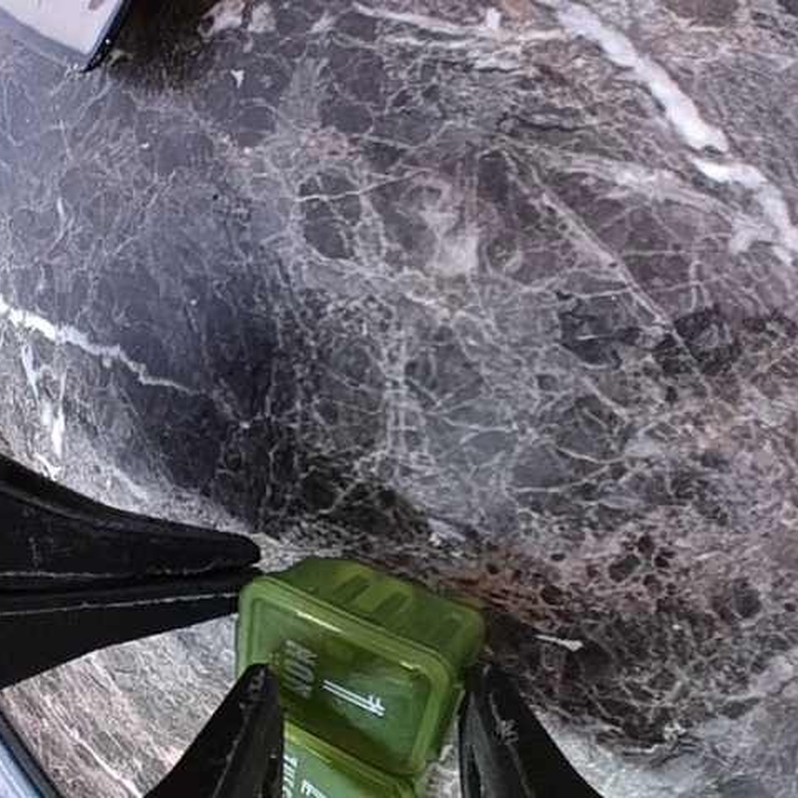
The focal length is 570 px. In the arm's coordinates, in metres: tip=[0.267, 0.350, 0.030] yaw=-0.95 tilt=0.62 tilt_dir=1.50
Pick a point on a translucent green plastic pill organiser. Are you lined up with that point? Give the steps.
Translucent green plastic pill organiser: at (369, 652)
Spot straight below the gripper: (372, 689)
Gap right in the picture ~ 0.004 m
Gap up in the picture ~ 0.013 m
Picture right, in the arm's axes = (cos(yaw), sin(yaw)) = (cos(-0.95), sin(-0.95)) = (0.582, -0.813)
Picture up, in the arm's axes = (-sin(yaw), cos(yaw)) = (0.813, 0.582)
Move = gap right * picture right + gap up * picture up = 0.004 * (0.582, -0.813) + 0.013 * (0.813, 0.582) = (0.013, 0.004) m
Goal = tip + move = (0.267, 0.350) + (0.013, 0.004) = (0.280, 0.354) m
Distance to move = sqrt(0.013**2 + 0.004**2) = 0.014 m
Lined up (within 0.02 m)? 0.014 < 0.02, so yes
